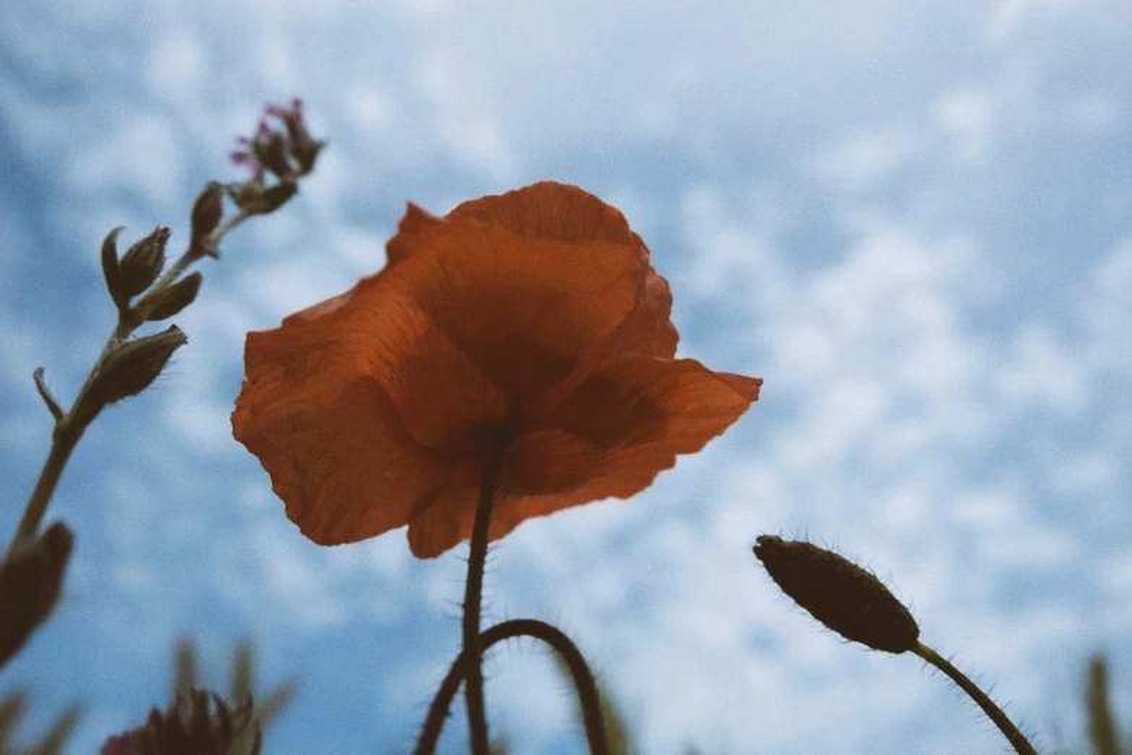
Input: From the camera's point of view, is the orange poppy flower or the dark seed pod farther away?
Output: orange poppy flower
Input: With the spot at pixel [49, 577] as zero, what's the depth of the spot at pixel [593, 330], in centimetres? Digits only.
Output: 5.8
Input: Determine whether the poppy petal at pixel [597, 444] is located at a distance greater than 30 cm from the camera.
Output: No
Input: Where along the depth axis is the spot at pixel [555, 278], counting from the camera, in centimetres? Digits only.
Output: 18.8
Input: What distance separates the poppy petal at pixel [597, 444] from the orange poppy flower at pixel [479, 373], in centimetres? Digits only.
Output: 2.0
